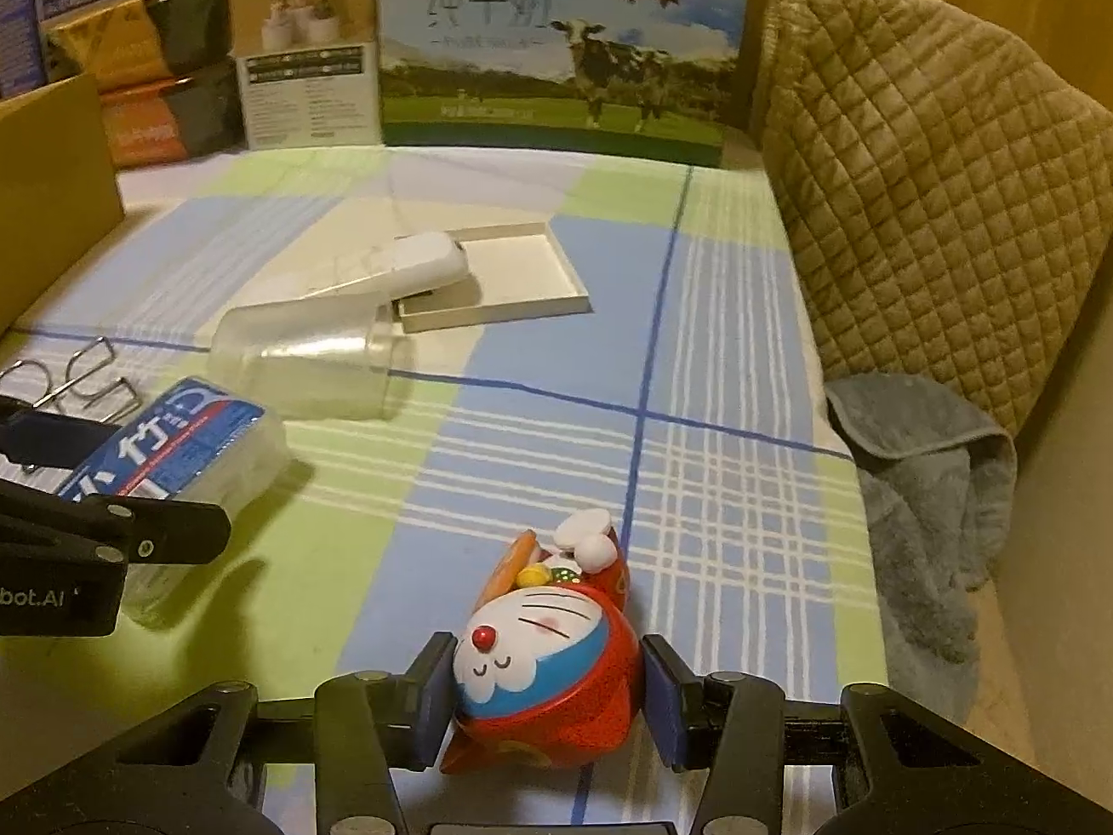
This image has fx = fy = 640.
Looking at the picture, what's the actual width of the red-and-blue Doraemon figurine at 547,654? Tell me briefly.
Answer:
Around 3.5 centimetres across.
Range to the red-and-blue Doraemon figurine at 547,654? Tell me briefly.
Answer:
The camera is 11.6 centimetres from the red-and-blue Doraemon figurine at 547,654.
